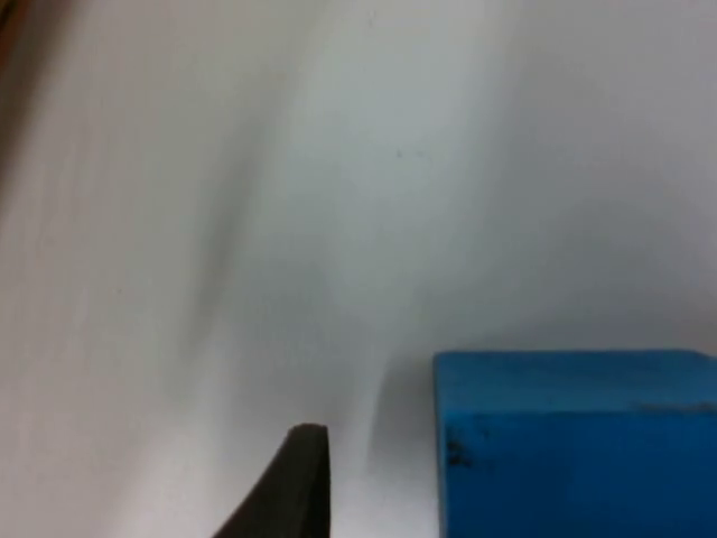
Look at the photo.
Weighing the cube at column 571, row 443 against the surface at column 590, row 266 for camera distance, the nearer is the cube at column 571, row 443.
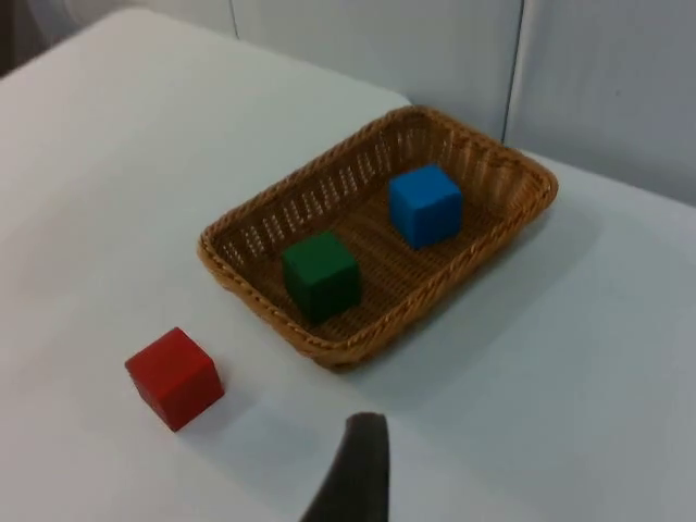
Weighing the basket at column 512, row 224 against the surface at column 249, row 64 for camera distance, the nearer is the basket at column 512, row 224.
